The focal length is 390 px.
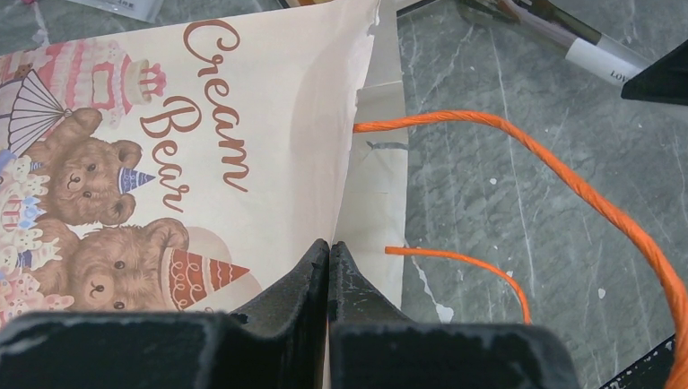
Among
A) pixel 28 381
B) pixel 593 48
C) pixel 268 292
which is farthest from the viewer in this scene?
pixel 593 48

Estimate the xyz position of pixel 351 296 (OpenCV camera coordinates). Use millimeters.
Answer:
(2, 24, 91)

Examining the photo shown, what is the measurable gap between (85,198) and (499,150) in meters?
0.371

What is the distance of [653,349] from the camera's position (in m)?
0.387

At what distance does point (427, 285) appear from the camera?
35.6 centimetres

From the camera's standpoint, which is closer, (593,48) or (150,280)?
(150,280)

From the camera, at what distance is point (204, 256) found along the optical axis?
0.720 ft

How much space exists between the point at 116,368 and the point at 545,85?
507 mm

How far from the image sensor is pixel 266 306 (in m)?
0.084

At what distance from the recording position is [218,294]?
21.3cm

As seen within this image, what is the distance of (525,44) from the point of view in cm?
45.7

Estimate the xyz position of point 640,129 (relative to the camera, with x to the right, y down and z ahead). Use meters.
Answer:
(0.358, -0.078, 0.461)

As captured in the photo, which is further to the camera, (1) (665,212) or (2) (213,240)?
(1) (665,212)

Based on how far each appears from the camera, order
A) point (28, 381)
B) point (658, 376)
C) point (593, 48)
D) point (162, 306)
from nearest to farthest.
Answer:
point (28, 381) < point (162, 306) < point (593, 48) < point (658, 376)

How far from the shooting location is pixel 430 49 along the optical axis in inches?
16.75

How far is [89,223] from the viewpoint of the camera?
0.777ft

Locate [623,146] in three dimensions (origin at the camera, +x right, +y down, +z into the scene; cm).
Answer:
(32.8, -5.6, 44.9)

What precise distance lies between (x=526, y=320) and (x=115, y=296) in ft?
1.132

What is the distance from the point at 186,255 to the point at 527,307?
31.0 cm

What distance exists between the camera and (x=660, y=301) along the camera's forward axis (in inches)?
15.88

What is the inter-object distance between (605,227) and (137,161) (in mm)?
450

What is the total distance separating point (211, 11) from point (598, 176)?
1.471 feet

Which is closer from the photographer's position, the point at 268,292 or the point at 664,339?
the point at 268,292
